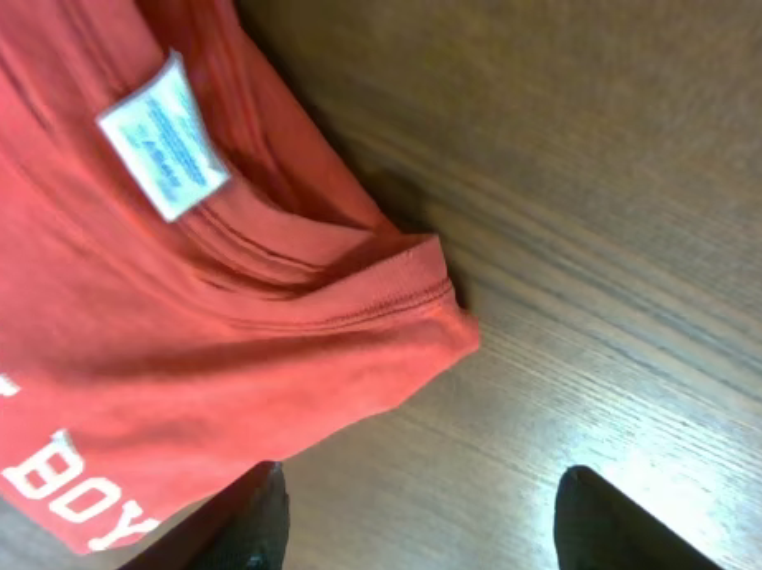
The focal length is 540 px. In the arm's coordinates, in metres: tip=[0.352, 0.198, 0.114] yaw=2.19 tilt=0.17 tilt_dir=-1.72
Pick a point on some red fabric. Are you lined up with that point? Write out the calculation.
Red fabric: pixel (200, 338)
Going straight down, the gripper lands at: (457, 307)
Error right in the picture ≈ -0.093 m
Error up in the picture ≈ -0.013 m
Picture right, in the arm's axes = (cos(yaw), sin(yaw)) = (cos(2.19), sin(2.19)) = (-0.580, 0.814)
Picture up, in the arm's axes = (-sin(yaw), cos(yaw)) = (-0.814, -0.580)
Move = error right * picture right + error up * picture up = -0.093 * (-0.580, 0.814) + (-0.013) * (-0.814, -0.580) = (0.065, -0.068) m
New position = tip + move = (0.352, 0.198) + (0.065, -0.068) = (0.417, 0.130) m
Length of the move = sqrt(0.065^2 + (-0.068)^2) = 0.094 m
Lined up (within 0.02 m)? 0.094 >= 0.02, so no
